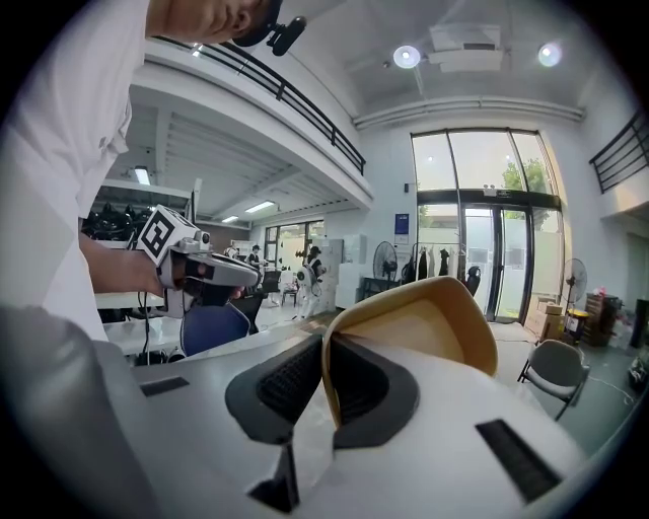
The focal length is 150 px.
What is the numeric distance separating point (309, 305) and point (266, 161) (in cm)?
285.7

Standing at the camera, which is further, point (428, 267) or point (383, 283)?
point (383, 283)

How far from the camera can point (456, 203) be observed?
2511 millimetres

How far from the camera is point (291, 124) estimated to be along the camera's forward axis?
1.412 meters

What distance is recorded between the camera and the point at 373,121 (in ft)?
10.045

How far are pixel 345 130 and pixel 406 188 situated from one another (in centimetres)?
198.6

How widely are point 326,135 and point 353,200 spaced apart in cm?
137.3

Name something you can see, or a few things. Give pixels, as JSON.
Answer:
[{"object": "thin tan wall", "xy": [426, 324]}]

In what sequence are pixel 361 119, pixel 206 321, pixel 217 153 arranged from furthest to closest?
pixel 361 119
pixel 217 153
pixel 206 321

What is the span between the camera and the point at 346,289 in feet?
10.571

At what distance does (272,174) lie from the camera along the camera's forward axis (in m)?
2.563

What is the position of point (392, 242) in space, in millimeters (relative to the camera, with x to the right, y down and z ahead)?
(1439, -351, 3155)

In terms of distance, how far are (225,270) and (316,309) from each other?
3.400 meters

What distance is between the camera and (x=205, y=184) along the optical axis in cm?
262.7

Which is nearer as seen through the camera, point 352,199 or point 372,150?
point 352,199

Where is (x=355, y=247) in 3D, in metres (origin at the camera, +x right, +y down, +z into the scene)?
(0.638, -0.244, 3.326)

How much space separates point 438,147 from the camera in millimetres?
2648

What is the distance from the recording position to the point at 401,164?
3.028m
